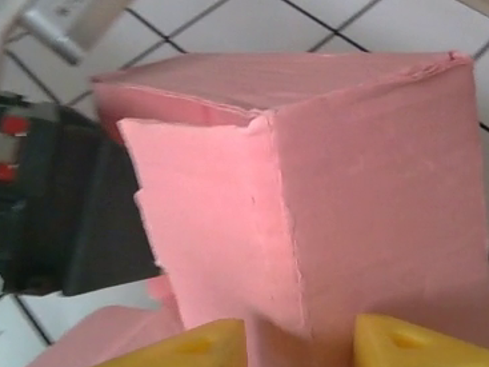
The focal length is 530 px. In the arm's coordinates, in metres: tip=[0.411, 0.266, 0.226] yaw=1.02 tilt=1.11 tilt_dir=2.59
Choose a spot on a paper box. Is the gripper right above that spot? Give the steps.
Paper box: pixel (311, 198)
Spot straight below the gripper: (300, 344)
Offset right in the picture ≈ 0.001 m
Offset up in the picture ≈ 0.015 m
Picture right, in the arm's axes = (cos(yaw), sin(yaw)) = (cos(1.02), sin(1.02)) = (0.523, 0.852)
Picture up, in the arm's axes = (-sin(yaw), cos(yaw)) = (-0.852, 0.523)
Move = offset right × picture right + offset up × picture up = 0.001 × (0.523, 0.852) + 0.015 × (-0.852, 0.523) = (-0.012, 0.009) m
Goal = tip + move = (0.411, 0.266) + (-0.012, 0.009) = (0.399, 0.275) m
Length of the move = √((-0.012)² + 0.009²) = 0.015 m
Lined up (within 0.02 m)? 0.015 < 0.02, so yes
